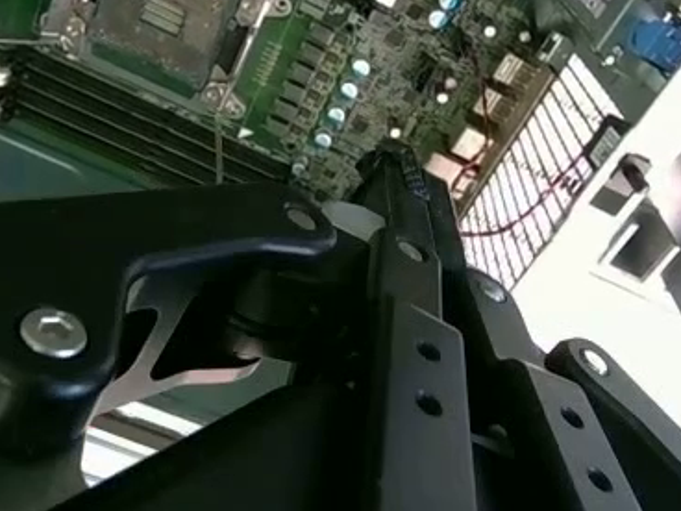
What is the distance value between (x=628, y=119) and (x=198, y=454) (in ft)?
0.652

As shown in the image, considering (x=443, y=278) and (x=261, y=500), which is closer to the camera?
(x=261, y=500)

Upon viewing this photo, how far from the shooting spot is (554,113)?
0.962 ft

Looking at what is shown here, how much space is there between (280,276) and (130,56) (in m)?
0.274

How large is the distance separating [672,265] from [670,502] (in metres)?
0.348

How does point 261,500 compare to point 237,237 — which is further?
point 237,237

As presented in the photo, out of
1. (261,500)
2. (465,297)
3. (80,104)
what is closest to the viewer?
(261,500)

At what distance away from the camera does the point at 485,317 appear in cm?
11.6

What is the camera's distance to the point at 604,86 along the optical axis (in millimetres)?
259

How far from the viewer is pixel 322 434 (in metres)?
0.085

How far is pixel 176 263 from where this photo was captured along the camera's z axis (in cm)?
9.4

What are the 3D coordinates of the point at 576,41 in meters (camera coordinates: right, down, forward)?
(0.097, -0.088, 0.299)

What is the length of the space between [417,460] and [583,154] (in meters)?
0.174

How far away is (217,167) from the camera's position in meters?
0.375

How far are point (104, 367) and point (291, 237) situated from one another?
40mm

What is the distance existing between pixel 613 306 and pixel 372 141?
0.610ft

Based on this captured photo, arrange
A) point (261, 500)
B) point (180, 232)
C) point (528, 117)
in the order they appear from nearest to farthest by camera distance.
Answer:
point (261, 500) → point (180, 232) → point (528, 117)

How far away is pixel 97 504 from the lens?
0.066m

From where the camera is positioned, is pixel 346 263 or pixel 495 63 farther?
pixel 495 63

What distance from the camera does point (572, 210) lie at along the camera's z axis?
0.701ft

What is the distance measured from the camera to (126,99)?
14.10 inches

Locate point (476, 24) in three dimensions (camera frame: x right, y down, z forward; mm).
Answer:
(62, -105, 333)

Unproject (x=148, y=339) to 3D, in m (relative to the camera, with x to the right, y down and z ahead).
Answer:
(-0.025, 0.011, 0.098)
